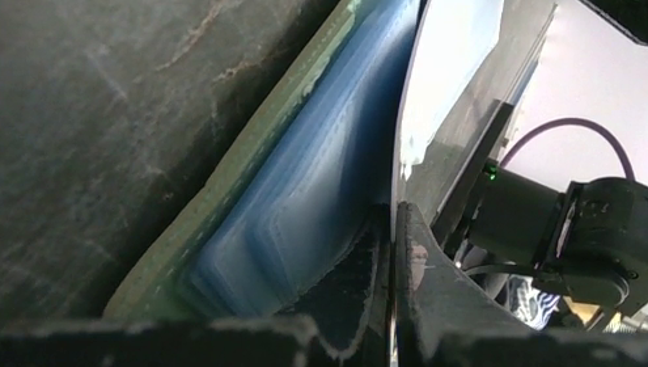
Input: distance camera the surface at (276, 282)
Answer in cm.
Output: 10
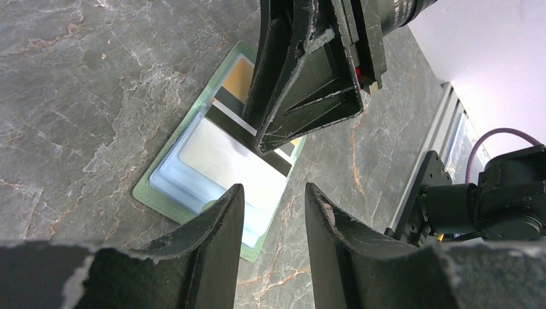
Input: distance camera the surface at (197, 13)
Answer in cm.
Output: 23
